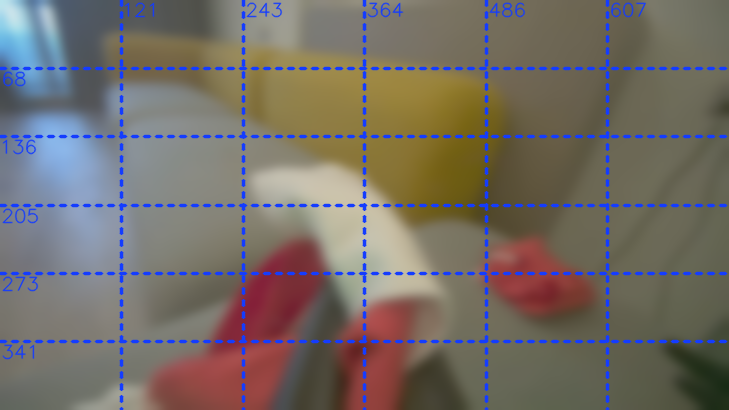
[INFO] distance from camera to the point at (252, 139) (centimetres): 103.7
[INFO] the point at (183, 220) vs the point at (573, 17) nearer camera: point at (183, 220)
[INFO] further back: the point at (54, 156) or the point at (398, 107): point at (54, 156)
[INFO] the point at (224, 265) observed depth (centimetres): 48.2
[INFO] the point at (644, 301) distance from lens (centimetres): 82.1
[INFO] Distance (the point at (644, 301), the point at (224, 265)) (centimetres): 117.5
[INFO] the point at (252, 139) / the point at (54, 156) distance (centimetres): 145.6
